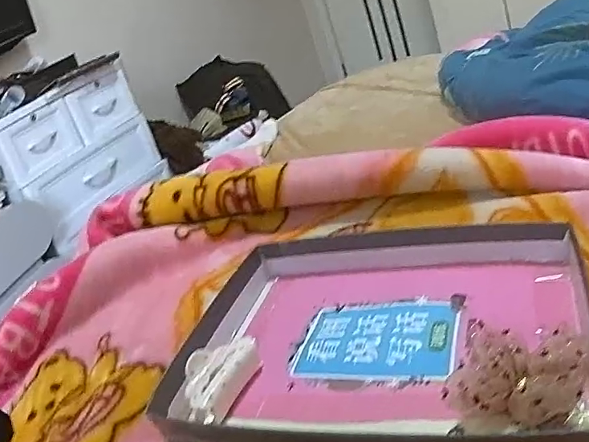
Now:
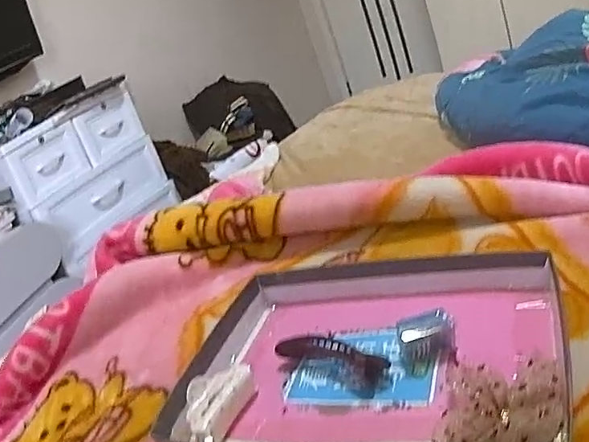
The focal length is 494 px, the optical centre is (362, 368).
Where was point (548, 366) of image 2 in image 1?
[573, 339]
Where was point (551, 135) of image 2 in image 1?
[564, 110]
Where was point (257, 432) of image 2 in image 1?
[261, 409]
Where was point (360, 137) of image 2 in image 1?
[361, 113]
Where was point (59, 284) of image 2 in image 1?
[50, 263]
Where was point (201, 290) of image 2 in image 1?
[199, 263]
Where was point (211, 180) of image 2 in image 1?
[205, 158]
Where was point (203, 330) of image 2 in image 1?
[201, 304]
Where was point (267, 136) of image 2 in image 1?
[263, 115]
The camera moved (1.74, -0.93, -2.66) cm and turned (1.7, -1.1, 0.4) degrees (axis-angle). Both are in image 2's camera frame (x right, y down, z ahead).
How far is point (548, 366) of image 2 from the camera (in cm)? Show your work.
Match in image 1: (573, 339)
Lens distortion: too large to triangulate
Estimated depth ≈ 32.3 cm
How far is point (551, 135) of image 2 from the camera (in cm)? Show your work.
Match in image 1: (564, 110)
Lens distortion: too large to triangulate
Estimated depth ≈ 54.4 cm
